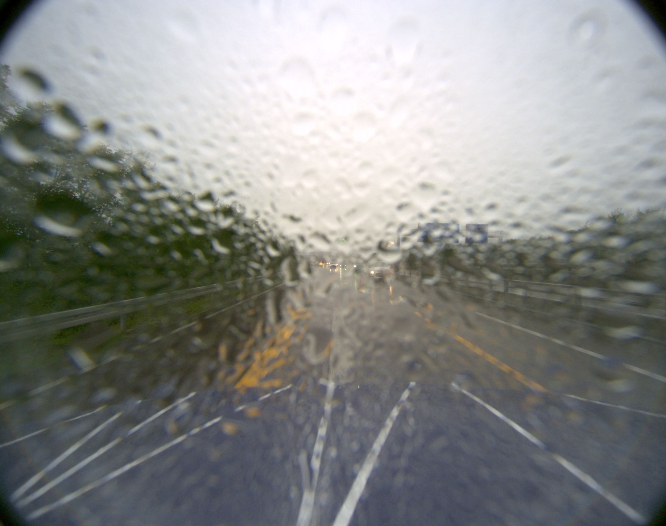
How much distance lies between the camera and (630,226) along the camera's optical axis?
109 feet

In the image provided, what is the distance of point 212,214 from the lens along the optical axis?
15.2 metres

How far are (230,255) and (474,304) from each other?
17.2 meters

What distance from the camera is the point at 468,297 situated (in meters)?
9.63

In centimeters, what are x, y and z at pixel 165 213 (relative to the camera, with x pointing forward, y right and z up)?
(1210, -872, 271)

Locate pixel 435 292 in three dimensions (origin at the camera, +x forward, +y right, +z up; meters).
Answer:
(12.76, 5.53, -1.48)

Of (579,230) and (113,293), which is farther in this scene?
(579,230)

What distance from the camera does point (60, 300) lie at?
7.57 meters

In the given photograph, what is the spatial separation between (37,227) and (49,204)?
9.21 feet

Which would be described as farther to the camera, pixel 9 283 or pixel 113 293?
pixel 113 293

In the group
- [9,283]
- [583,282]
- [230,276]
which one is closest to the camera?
[9,283]

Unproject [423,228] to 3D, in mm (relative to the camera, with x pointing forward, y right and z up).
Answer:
(50701, 19255, 8040)

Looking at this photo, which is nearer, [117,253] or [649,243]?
[117,253]

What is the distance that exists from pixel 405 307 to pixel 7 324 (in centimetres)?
1089

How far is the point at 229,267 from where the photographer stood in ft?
61.9

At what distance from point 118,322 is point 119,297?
5.12 metres

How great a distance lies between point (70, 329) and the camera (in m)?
4.31

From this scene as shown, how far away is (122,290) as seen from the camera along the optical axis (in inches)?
363

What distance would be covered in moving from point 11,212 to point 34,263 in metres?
2.00

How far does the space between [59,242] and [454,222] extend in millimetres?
56336

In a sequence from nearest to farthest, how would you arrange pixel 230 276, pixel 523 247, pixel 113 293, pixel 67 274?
pixel 67 274
pixel 113 293
pixel 230 276
pixel 523 247

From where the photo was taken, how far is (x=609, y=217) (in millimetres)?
33762

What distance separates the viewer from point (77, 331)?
440 cm
